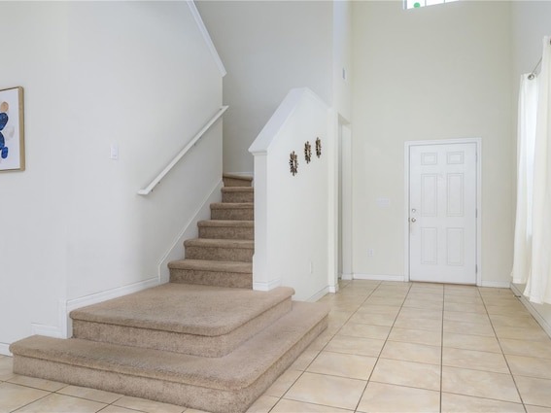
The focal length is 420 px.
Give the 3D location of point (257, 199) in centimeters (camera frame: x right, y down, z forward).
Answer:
(-15, -6, 343)

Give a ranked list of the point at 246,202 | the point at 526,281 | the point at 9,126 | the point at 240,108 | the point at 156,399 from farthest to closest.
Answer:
the point at 240,108 > the point at 246,202 > the point at 526,281 > the point at 9,126 > the point at 156,399

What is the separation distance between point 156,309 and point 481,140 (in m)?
4.71

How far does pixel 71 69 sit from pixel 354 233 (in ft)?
14.3

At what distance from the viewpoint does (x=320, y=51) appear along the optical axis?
5077 millimetres

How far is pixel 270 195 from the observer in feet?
11.4

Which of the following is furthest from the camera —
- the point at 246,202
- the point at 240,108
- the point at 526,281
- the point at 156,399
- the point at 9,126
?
the point at 240,108

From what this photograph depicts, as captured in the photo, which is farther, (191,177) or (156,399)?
(191,177)

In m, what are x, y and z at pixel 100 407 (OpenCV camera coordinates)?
(-0.92, 1.06, 2.22)

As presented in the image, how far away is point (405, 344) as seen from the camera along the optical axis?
3.21 meters

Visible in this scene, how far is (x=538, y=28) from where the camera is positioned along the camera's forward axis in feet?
12.5

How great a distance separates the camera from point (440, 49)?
18.7 ft

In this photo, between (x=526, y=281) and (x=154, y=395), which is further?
(x=526, y=281)

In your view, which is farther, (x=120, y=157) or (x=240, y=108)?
(x=240, y=108)

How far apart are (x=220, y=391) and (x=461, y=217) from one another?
4.55 metres

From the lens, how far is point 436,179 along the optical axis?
576 centimetres

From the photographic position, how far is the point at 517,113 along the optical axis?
15.4 feet

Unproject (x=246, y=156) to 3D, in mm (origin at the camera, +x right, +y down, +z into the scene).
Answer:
(-397, -675, 5723)

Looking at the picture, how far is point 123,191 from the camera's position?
10.8ft

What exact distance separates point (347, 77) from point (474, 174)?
7.08 ft

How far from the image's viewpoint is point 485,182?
554cm

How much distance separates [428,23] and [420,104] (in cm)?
111

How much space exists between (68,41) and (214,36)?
129 inches
